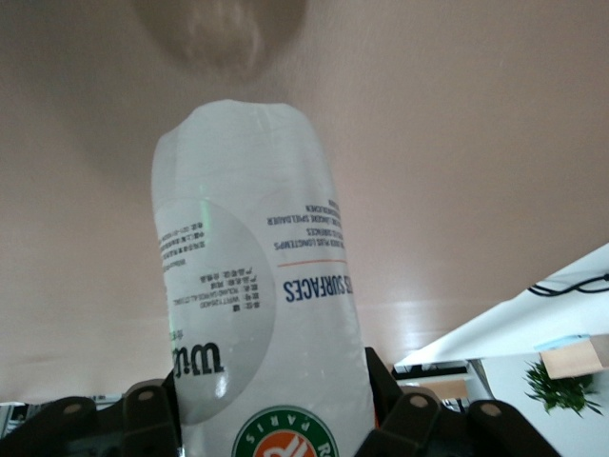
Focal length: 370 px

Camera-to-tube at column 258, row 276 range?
It's 11.6 cm away.
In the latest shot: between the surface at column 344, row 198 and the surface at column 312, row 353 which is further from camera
The surface at column 344, row 198 is the farther one.
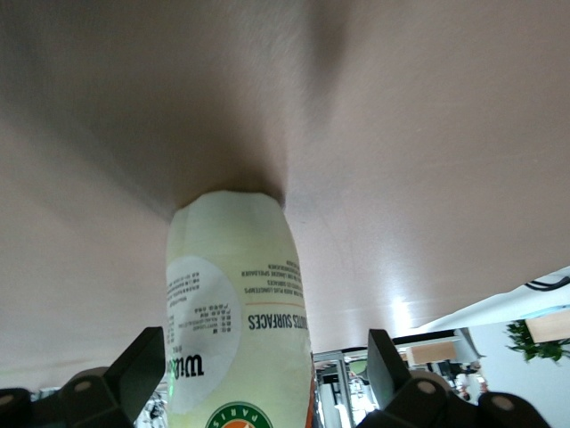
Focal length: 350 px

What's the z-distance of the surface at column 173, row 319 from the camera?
Estimated at 16.3 cm.
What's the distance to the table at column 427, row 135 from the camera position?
Approximately 16.9 cm.
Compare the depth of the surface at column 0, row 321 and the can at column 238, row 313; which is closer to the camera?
The can at column 238, row 313 is nearer the lens.
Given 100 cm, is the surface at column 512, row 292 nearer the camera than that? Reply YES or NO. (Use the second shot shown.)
YES.
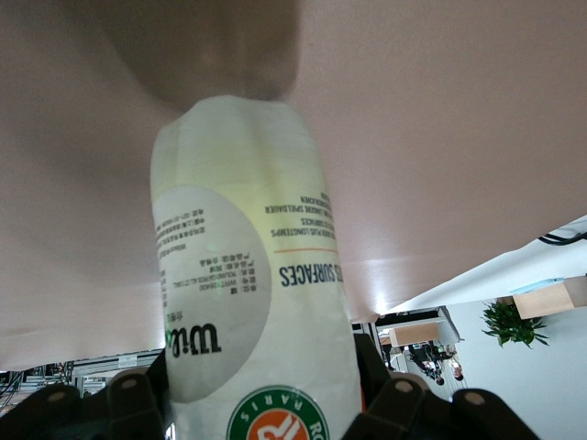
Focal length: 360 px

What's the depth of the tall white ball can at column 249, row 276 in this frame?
Close to 11.6 cm.
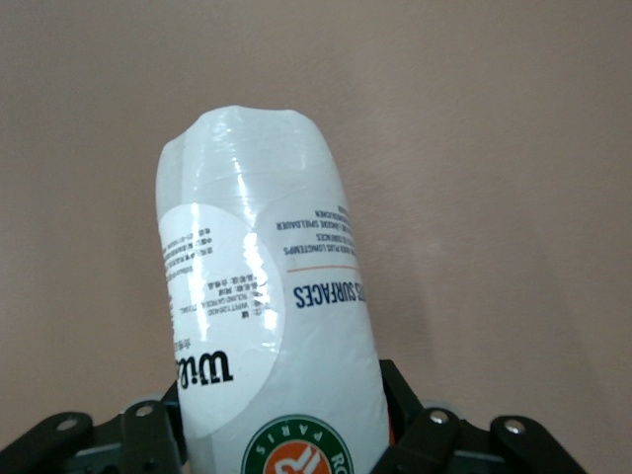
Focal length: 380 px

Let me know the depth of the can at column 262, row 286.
Around 10.8 cm.
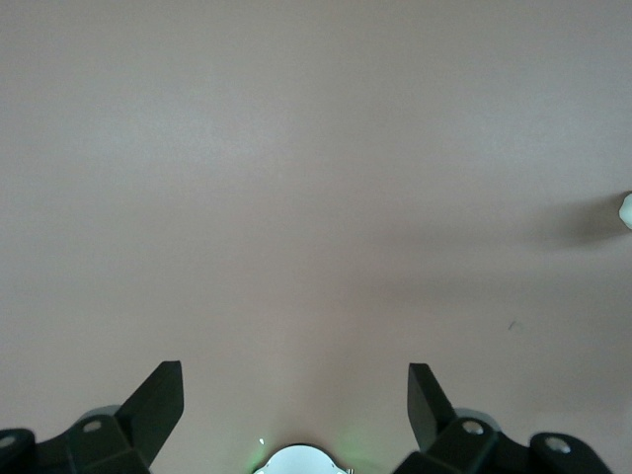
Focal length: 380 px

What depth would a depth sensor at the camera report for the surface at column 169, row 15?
The surface at column 169, row 15 sits about 61.0 cm away.
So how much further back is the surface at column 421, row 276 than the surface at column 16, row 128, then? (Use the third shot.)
About 49.5 cm further away.
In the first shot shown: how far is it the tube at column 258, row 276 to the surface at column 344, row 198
Approximately 18.9 cm.
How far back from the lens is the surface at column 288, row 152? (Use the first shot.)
13.1 cm from the camera.
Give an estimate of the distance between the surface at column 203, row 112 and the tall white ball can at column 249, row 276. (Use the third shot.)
6.4 cm
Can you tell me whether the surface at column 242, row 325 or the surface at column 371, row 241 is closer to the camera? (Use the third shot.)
The surface at column 242, row 325.
